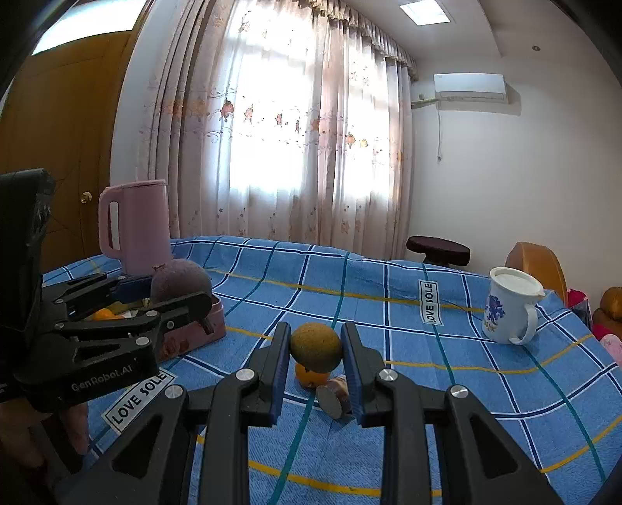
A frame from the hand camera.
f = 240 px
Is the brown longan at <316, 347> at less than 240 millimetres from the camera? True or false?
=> True
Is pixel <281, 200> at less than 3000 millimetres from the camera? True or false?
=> True
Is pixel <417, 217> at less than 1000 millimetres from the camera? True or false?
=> False
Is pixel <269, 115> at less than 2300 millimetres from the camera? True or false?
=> True
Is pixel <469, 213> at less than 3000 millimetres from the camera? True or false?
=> True
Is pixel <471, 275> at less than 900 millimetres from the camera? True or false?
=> True
